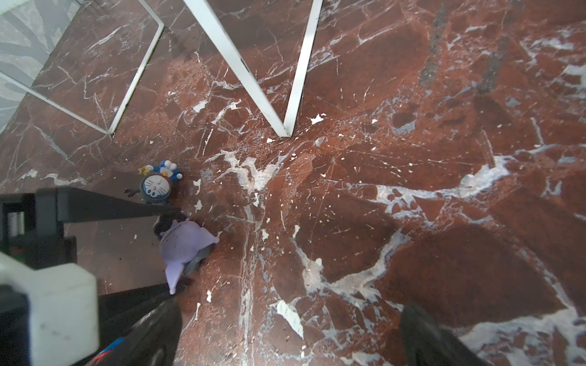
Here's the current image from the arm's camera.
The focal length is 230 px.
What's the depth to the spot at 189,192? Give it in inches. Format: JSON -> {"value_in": 9.8}
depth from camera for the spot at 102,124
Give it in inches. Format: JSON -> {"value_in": 14.0}
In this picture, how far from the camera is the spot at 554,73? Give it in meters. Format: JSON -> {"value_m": 0.170}
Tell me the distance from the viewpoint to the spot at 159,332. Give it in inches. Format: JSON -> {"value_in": 3.1}
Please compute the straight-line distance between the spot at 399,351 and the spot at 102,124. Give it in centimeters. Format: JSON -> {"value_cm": 45.5}
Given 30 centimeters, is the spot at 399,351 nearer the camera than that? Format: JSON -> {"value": true}
